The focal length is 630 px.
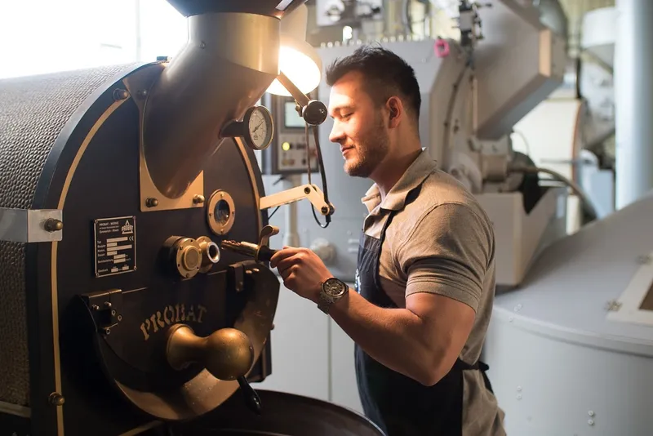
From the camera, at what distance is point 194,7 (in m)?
0.84

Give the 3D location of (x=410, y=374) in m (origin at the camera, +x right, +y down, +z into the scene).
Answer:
(0.14, 0.26, 1.03)

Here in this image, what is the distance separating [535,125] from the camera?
164 inches

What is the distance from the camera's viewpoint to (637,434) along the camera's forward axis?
1.60 meters

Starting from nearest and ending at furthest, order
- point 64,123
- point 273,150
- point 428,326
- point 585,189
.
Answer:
point 64,123 → point 428,326 → point 273,150 → point 585,189

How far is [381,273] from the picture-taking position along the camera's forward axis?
1205mm

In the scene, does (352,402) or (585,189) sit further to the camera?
(585,189)

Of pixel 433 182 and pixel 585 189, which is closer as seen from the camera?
pixel 433 182

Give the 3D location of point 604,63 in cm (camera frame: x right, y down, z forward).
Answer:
(181, -101, 413)

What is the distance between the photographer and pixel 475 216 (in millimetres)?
1116

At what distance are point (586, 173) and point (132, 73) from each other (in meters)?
3.89

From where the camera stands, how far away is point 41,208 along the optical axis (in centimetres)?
75

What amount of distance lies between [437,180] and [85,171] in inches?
26.1

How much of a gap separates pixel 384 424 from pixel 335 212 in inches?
41.7

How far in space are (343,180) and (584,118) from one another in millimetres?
2629

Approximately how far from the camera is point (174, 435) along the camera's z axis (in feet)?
3.27

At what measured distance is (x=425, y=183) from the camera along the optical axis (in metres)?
1.22

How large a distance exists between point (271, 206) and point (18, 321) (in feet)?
1.55

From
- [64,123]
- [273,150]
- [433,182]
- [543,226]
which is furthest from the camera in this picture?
[543,226]

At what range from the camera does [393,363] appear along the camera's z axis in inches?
40.5

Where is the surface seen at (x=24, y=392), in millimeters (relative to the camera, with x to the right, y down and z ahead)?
(-381, 220, 798)

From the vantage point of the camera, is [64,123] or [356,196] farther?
[356,196]

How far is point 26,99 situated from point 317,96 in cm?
133
